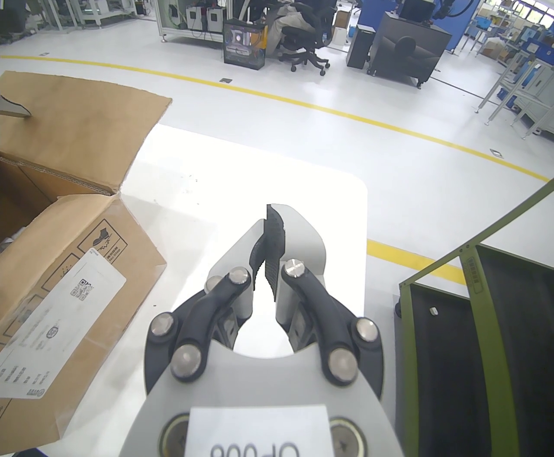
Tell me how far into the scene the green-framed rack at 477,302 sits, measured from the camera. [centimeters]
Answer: 50.3 centimeters.
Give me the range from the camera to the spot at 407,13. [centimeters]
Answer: 210.2 centimeters.
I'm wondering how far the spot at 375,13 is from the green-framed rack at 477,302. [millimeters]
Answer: 4156 millimeters.
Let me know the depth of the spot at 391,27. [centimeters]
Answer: 215.0 centimeters.
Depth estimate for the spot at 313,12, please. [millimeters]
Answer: 2117 millimeters.
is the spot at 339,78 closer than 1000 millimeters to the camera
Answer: No.
